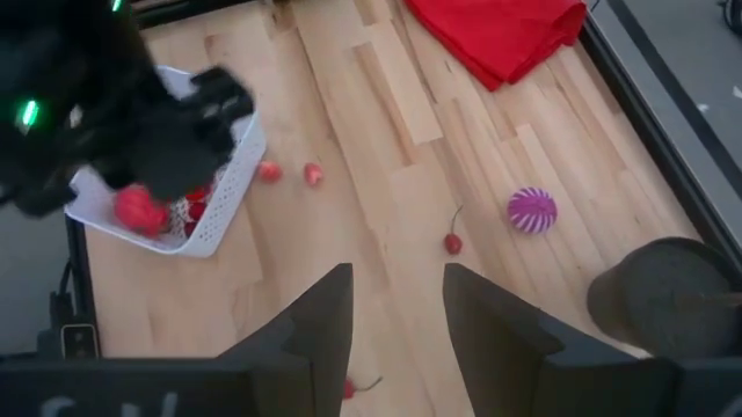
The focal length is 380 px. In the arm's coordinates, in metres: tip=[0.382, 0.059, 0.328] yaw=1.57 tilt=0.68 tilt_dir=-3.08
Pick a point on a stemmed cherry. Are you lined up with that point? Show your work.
Stemmed cherry: at (451, 242)
Going straight down, the gripper lands at: (391, 319)
Gap right in the picture ≈ 0.073 m
Gap up in the picture ≈ 0.089 m
Picture right, in the arm's axes = (cos(yaw), sin(yaw)) = (cos(1.57), sin(1.57)) = (0.001, 1.000)
Picture up, in the arm's axes = (-sin(yaw), cos(yaw)) = (-1.000, 0.001)
Move = gap right × picture right + gap up × picture up = 0.073 × (0.001, 1.000) + 0.089 × (-1.000, 0.001) = (-0.089, 0.073) m
New position = tip + move = (0.382, 0.059) + (-0.089, 0.073) = (0.293, 0.132) m
Distance to move = √((-0.089)² + 0.073²) = 0.115 m
Lined up (within 0.02 m)? 0.115 ≥ 0.02, so no
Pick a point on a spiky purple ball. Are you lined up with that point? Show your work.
Spiky purple ball: at (532, 209)
Going straight down, the gripper lands at: (391, 319)
Gap right in the picture ≈ 0.164 m
Gap up in the picture ≈ 0.121 m
Picture right, in the arm's axes = (cos(yaw), sin(yaw)) = (cos(1.57), sin(1.57)) = (0.001, 1.000)
Picture up, in the arm's axes = (-sin(yaw), cos(yaw)) = (-1.000, 0.001)
Move = gap right × picture right + gap up × picture up = 0.164 × (0.001, 1.000) + 0.121 × (-1.000, 0.001) = (-0.121, 0.164) m
New position = tip + move = (0.382, 0.059) + (-0.121, 0.164) = (0.261, 0.223) m
Distance to move = √((-0.121)² + 0.164²) = 0.204 m
Lined up (within 0.02 m)? 0.204 ≥ 0.02, so no
